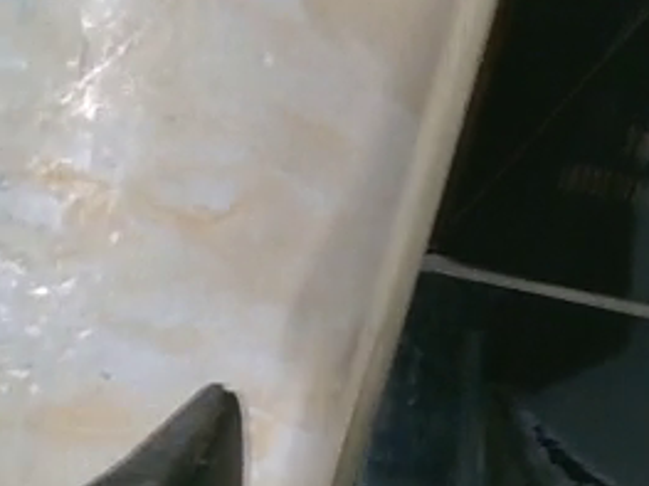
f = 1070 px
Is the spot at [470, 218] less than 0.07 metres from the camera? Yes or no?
No
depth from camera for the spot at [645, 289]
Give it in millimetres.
159 millimetres
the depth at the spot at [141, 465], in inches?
4.3 inches
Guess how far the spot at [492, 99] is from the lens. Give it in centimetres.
15.3 centimetres
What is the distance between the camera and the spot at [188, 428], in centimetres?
12.4 centimetres
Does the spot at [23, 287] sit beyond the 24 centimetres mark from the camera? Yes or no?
No
